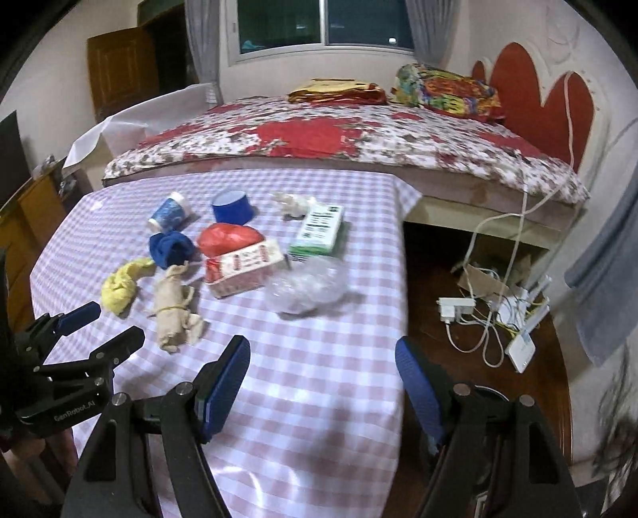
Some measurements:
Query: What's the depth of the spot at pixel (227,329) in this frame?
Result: 27.9 centimeters
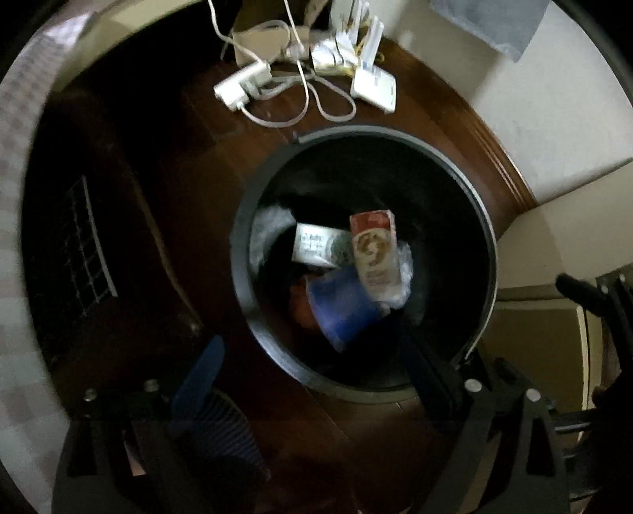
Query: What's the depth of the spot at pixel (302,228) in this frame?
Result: 31.6 centimeters
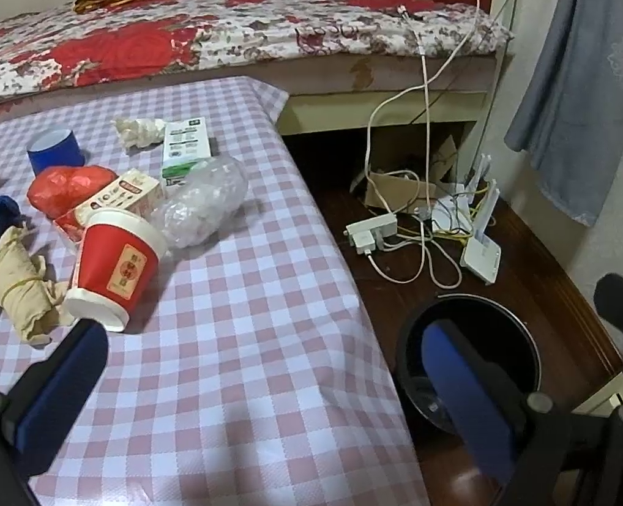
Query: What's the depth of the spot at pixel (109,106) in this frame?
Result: 53.9 centimeters
